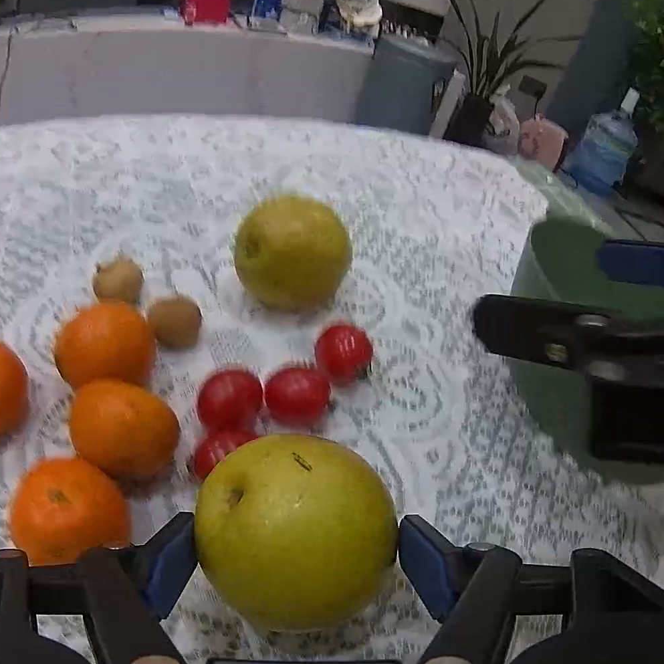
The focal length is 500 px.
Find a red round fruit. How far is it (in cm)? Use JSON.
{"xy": [299, 391], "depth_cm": 22.5}
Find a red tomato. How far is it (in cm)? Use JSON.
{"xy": [232, 394], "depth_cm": 21.0}
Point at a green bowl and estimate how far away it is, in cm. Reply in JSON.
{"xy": [559, 267], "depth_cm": 31.1}
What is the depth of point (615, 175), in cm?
186.4
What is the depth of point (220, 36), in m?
1.13
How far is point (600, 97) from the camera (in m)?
1.84
